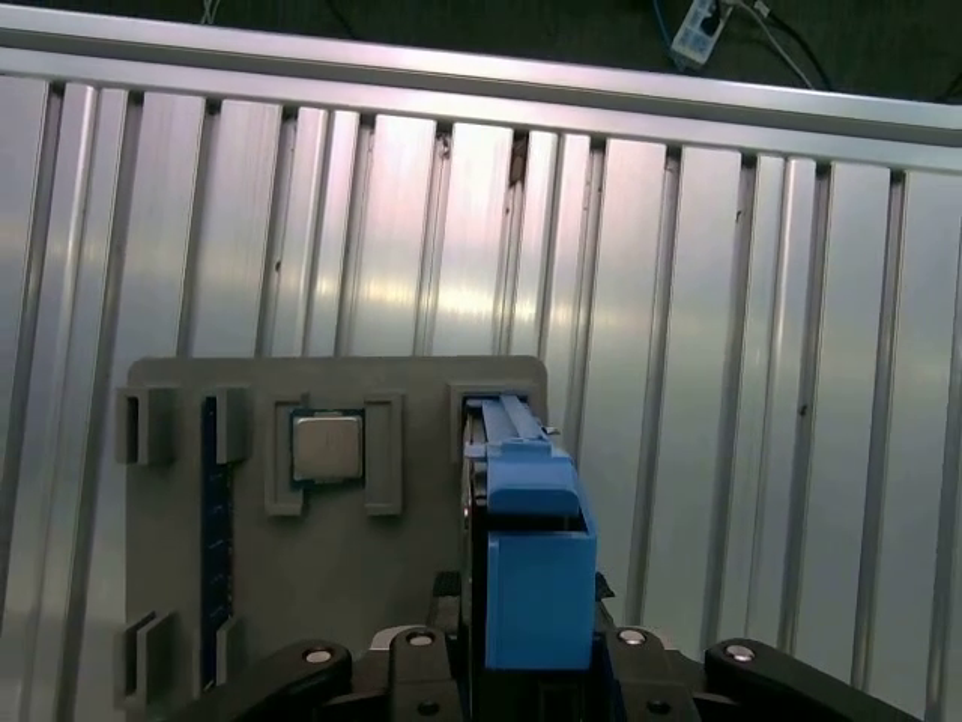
For the small square silver chip at column 328, row 447, the width is 3.1 cm.
Straight-line distance, the small square silver chip at column 328, row 447 to the slatted metal table at column 722, row 301: 21.2 cm.
The real-world distance between the bright blue bracket at column 529, row 581 and the thin blue strip at column 211, row 528 is approximately 20.9 cm.
